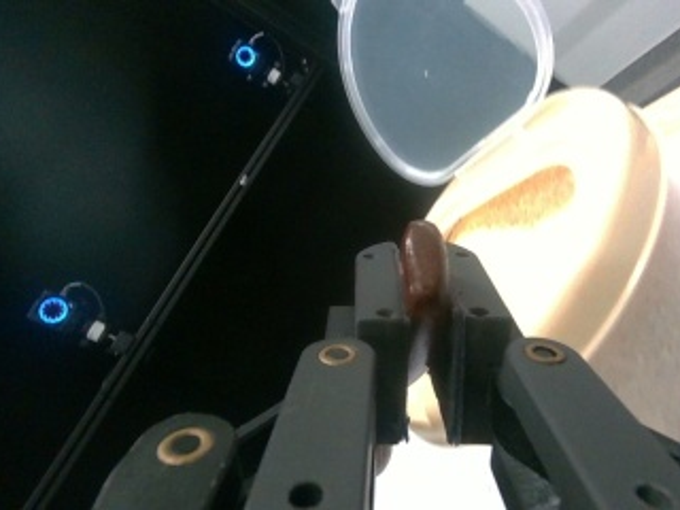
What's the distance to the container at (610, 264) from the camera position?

0.157 m

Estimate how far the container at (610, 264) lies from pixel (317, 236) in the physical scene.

1.236 m

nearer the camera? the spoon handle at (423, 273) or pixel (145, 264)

the spoon handle at (423, 273)

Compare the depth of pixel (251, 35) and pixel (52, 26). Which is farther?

pixel (251, 35)

